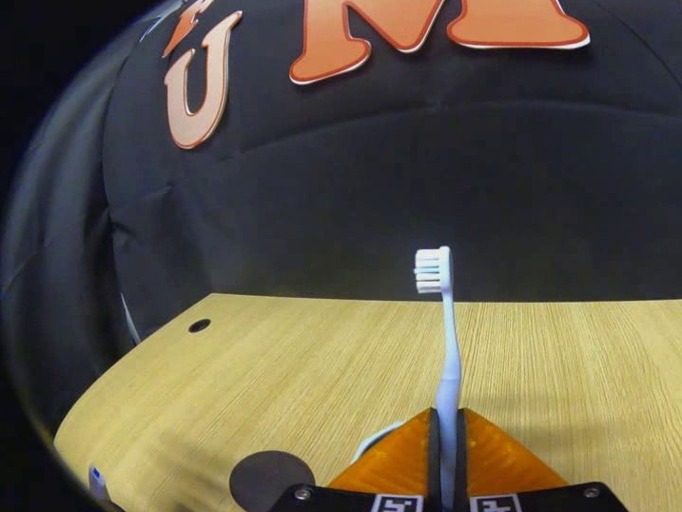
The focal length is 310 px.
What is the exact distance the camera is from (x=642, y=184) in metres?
0.192

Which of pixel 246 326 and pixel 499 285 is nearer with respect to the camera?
pixel 499 285

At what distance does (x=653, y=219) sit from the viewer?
0.198 m

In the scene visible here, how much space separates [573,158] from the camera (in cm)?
22.8

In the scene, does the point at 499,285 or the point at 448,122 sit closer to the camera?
the point at 448,122

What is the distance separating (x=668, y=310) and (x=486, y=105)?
0.358 m

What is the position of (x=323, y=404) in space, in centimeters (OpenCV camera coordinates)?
(-2.7, 16.5, 27.4)

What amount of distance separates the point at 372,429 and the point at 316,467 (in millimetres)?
66

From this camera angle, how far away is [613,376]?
17.1 centimetres

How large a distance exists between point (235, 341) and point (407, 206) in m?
0.349

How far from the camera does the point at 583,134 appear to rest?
0.688ft

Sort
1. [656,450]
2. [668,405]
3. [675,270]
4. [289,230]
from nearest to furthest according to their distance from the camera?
1. [656,450]
2. [668,405]
3. [675,270]
4. [289,230]

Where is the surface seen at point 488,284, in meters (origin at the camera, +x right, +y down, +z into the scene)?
(0.187, 0.040, 0.355)

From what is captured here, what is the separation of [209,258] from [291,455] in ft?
1.741

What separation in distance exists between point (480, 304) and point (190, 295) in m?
0.660

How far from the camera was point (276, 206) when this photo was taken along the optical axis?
46.4cm

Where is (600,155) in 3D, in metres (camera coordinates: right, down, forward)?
(0.245, -0.128, 0.209)

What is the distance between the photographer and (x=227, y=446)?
0.240 m

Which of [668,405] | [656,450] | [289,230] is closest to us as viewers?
[656,450]

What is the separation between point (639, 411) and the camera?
0.121 m

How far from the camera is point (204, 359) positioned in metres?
0.425

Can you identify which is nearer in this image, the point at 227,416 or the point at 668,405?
the point at 668,405

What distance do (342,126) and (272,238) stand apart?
24.1 cm
